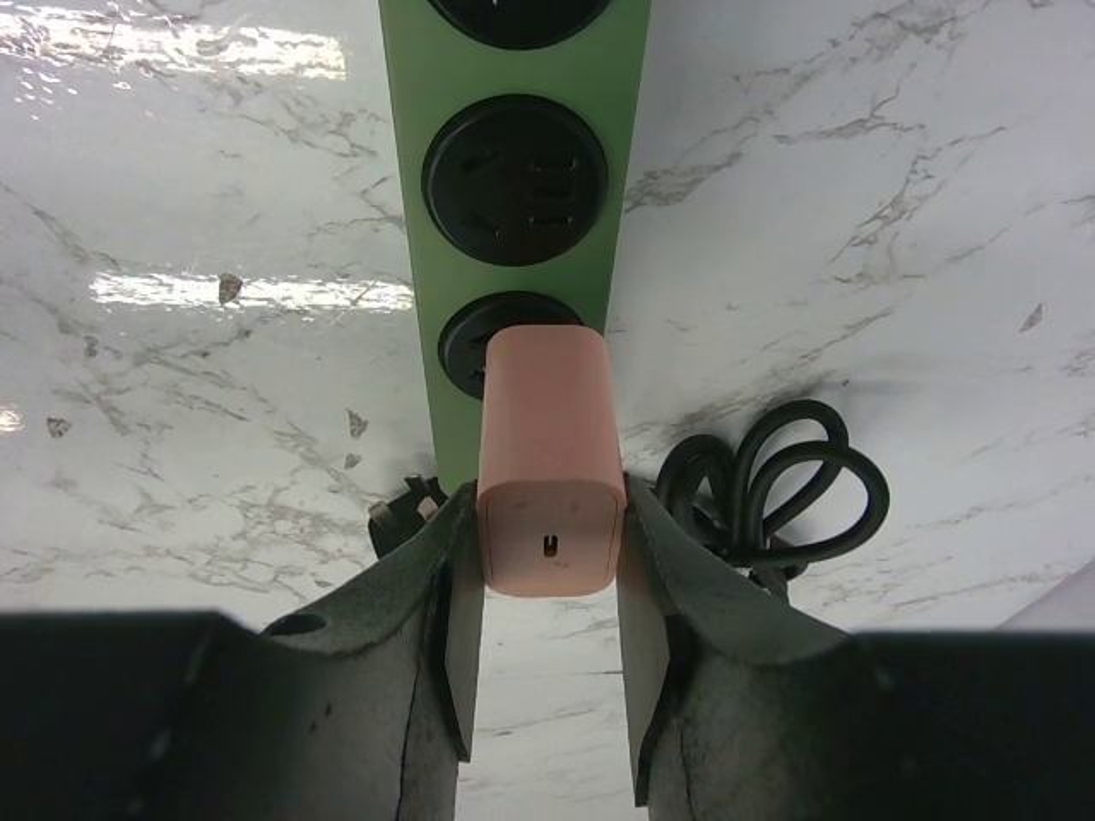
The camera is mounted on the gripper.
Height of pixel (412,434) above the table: 0 millimetres.
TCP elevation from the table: 67 millimetres.
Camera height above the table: 151 millimetres.
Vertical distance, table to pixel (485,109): 32 millimetres.
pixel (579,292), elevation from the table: 29 millimetres.
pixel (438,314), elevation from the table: 29 millimetres.
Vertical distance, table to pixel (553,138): 32 millimetres.
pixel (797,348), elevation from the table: 0 millimetres.
